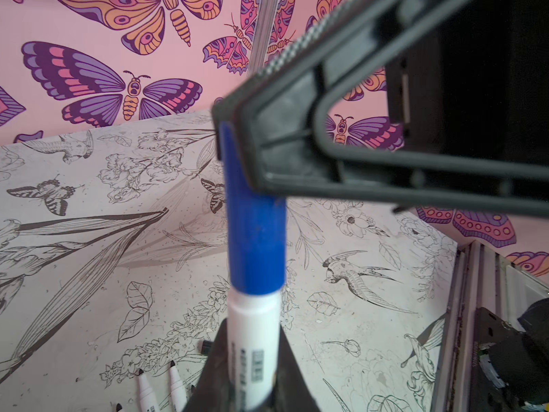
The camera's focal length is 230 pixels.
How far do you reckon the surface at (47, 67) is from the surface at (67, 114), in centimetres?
8.4 cm
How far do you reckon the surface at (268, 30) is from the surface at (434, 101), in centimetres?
75.8 cm
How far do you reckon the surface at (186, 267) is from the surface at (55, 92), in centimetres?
40.5 cm
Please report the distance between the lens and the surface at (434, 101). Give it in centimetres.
7.1 cm
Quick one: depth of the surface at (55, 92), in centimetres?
38.7 cm
